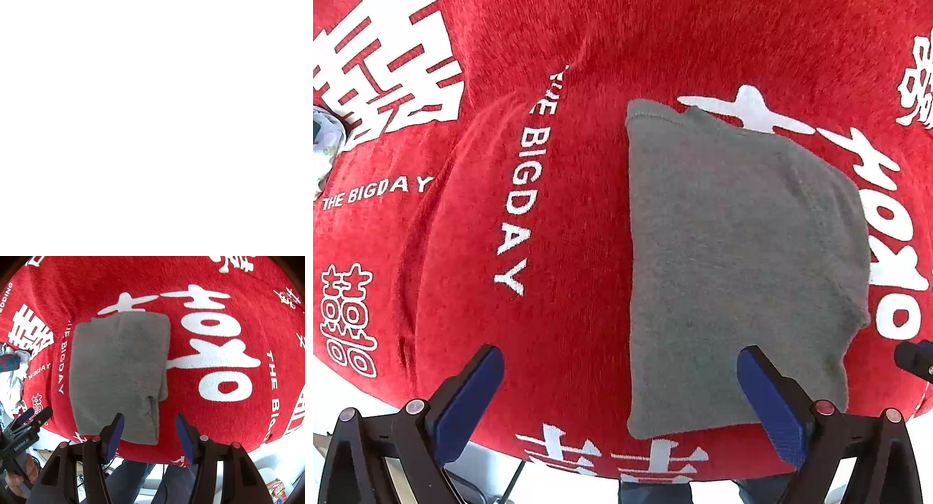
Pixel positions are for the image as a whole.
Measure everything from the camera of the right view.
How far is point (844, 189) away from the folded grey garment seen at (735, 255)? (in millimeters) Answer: 162 mm.
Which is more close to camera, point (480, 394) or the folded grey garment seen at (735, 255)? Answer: Point (480, 394).
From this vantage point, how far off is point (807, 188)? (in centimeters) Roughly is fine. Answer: 22 cm.
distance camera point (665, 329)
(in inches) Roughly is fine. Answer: 7 in.
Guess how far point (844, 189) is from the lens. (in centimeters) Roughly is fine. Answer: 22 cm.
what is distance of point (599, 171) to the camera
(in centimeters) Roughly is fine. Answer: 28 cm.
